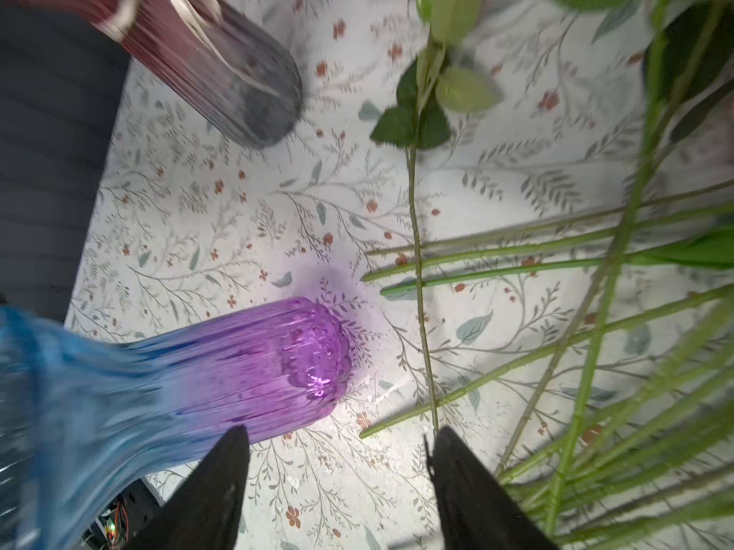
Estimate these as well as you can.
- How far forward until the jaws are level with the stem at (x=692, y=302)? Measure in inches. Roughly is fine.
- ~3 in
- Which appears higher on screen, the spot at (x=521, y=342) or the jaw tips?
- the spot at (x=521, y=342)
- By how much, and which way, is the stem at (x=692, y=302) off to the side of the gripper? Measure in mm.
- 206 mm to the right
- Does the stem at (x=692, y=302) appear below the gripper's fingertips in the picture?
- no
